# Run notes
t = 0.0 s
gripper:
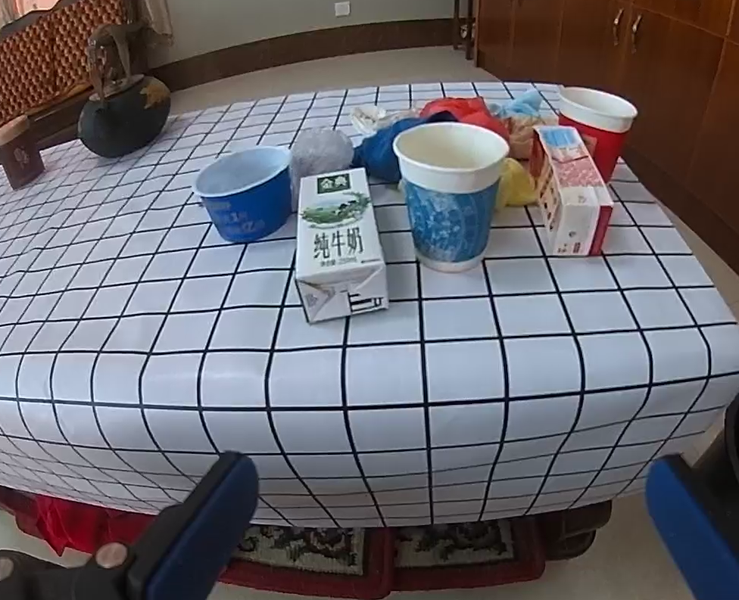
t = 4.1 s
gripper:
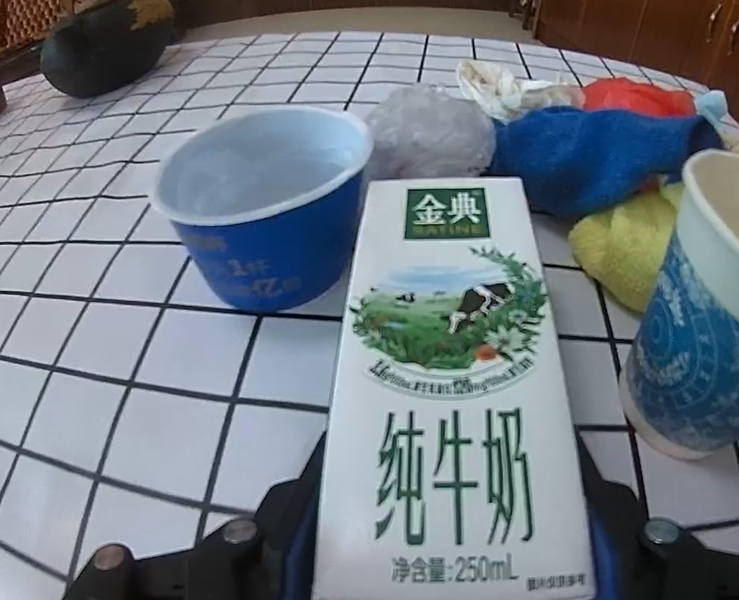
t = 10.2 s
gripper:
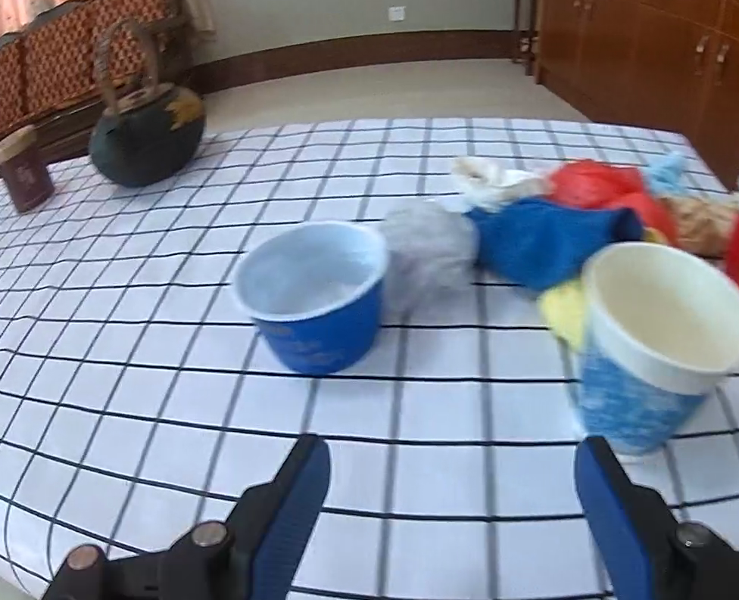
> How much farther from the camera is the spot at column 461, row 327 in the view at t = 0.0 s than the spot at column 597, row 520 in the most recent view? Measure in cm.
18.7 centimetres
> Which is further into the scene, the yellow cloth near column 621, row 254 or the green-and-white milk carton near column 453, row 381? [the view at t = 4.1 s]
The yellow cloth
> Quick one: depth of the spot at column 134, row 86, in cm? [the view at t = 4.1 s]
Roughly 37.4 centimetres
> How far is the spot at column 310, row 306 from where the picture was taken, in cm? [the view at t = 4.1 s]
Roughly 18.0 centimetres
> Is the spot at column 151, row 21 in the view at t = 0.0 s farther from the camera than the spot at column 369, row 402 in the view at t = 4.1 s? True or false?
True
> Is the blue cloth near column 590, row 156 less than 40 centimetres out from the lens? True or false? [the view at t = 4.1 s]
True
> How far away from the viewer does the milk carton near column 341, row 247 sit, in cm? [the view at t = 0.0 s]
Roughly 28.0 centimetres
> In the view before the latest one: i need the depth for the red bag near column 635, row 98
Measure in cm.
Roughly 20.5 centimetres
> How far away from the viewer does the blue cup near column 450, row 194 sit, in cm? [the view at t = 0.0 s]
Roughly 26.3 centimetres
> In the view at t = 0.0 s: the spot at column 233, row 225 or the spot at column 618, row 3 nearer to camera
The spot at column 233, row 225
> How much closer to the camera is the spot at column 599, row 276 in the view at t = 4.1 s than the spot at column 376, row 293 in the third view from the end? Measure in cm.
10.7 centimetres
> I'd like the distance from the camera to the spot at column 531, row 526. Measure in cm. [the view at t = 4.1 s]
Roughly 7.5 centimetres
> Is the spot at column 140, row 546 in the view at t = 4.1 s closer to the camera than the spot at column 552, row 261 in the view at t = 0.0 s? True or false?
True
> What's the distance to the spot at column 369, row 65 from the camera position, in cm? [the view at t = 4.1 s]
Roughly 35.7 centimetres
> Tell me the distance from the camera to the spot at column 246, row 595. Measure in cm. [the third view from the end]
Roughly 55.1 centimetres
